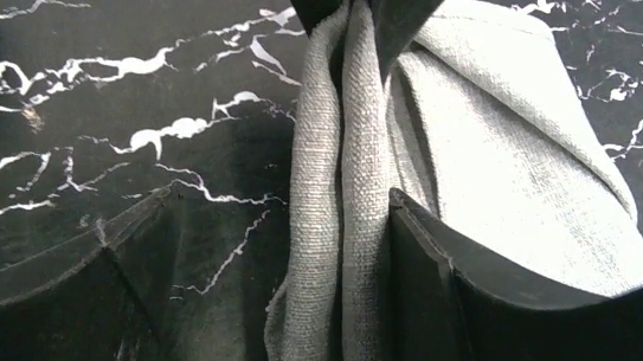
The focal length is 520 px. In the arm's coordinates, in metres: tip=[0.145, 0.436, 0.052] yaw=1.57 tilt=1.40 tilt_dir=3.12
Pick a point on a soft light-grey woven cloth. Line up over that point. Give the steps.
Soft light-grey woven cloth: pixel (471, 135)
Where the gripper would land: (277, 198)
Gap right in the image ≈ 0.078 m
Gap up in the image ≈ 0.041 m
Image right, in the arm's axes = (cos(yaw), sin(yaw)) = (cos(1.57), sin(1.57)) = (0.001, 1.000)
Image up, in the arm's axes = (-sin(yaw), cos(yaw)) = (-1.000, 0.001)
Move = gap right × image right + gap up × image up = 0.078 × (0.001, 1.000) + 0.041 × (-1.000, 0.001) = (-0.041, 0.078) m
Target = tip + move = (0.145, 0.436) + (-0.041, 0.078) = (0.104, 0.514) m
Distance to move = √((-0.041)² + 0.078²) = 0.088 m
Lined up to begin with (within 0.02 m)? 0.088 ≥ 0.02, so no
